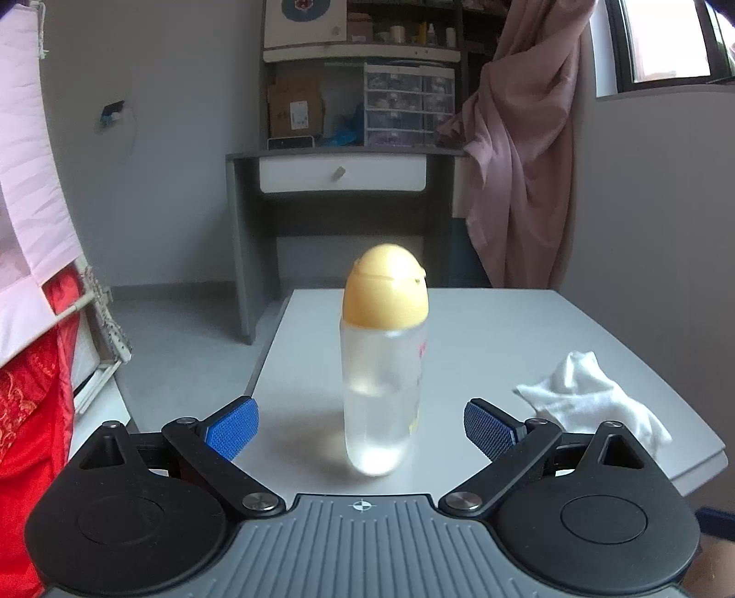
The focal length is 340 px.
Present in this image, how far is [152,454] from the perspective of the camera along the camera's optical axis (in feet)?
0.265

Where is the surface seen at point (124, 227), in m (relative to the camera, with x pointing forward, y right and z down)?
(1.586, -1.388, -0.549)

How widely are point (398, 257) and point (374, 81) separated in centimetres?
134.5

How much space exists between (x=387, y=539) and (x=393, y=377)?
122mm

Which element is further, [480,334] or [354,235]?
[354,235]

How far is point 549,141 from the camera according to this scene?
90.9 centimetres

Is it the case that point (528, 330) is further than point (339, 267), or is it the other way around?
point (339, 267)

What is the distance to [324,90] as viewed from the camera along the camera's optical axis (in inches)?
51.43

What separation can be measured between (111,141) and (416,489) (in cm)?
214.3

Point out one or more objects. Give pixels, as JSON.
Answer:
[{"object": "clear bottle", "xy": [383, 390]}]

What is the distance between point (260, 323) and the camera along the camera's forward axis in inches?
59.36

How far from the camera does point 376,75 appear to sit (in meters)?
1.127

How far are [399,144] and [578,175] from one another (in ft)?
2.316

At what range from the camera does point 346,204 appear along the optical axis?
1.594m

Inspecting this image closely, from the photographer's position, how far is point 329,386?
11.53 inches

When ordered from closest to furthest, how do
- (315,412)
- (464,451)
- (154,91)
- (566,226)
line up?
(464,451), (315,412), (566,226), (154,91)

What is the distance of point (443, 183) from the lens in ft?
3.708

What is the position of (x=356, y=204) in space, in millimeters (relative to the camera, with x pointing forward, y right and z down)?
(1594, -42, -569)
